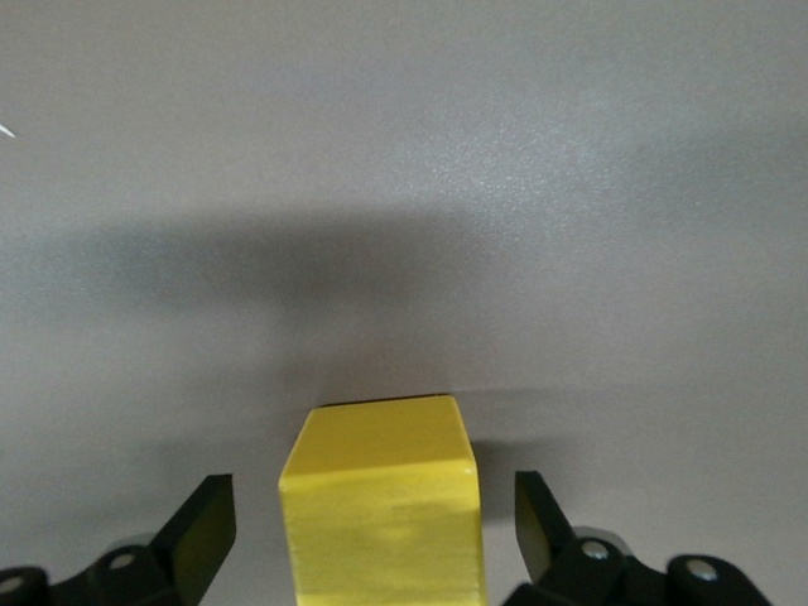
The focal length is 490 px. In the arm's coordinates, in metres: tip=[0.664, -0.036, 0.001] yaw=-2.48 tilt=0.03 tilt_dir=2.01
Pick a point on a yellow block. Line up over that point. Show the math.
Yellow block: at (380, 489)
Going straight down, the gripper lands at: (375, 482)
Gap right in the image ≈ 0.004 m
Gap up in the image ≈ 0.018 m
Image right, in the arm's axes = (cos(yaw), sin(yaw)) = (cos(-2.48), sin(-2.48)) = (-0.789, -0.614)
Image up, in the arm's axes = (-sin(yaw), cos(yaw)) = (0.614, -0.789)
Move = gap right × image right + gap up × image up = 0.004 × (-0.789, -0.614) + 0.018 × (0.614, -0.789) = (0.008, -0.017) m
Goal = tip + move = (0.664, -0.036) + (0.008, -0.017) = (0.672, -0.053) m
Distance to move = √(0.008² + (-0.017)²) = 0.019 m
Already lined up (within 0.02 m)? 0.019 < 0.02, so yes
